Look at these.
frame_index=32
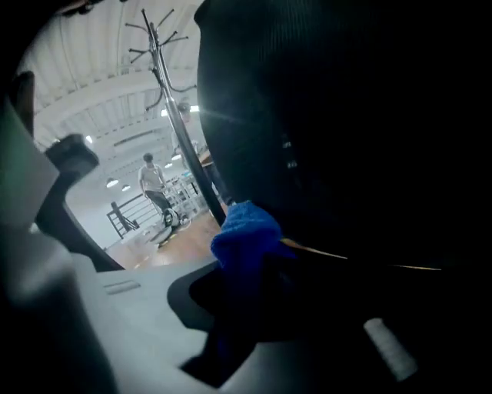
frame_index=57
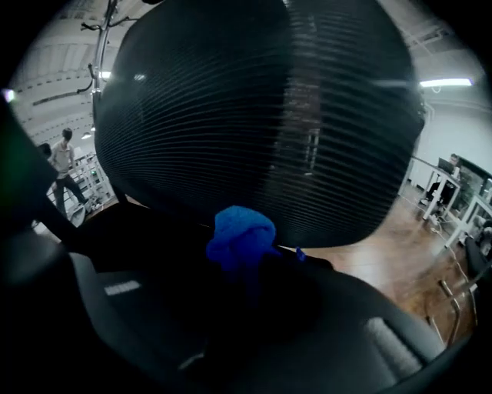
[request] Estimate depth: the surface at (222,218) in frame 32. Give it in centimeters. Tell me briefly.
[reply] Approximately 46.5 cm.
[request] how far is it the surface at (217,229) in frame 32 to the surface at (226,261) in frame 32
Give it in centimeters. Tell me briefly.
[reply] Around 135.4 cm, point to point.
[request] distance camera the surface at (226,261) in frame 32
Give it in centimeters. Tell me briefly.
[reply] That's 7.9 cm.
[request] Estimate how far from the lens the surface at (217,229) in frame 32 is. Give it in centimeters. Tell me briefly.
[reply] 134.4 cm from the camera.
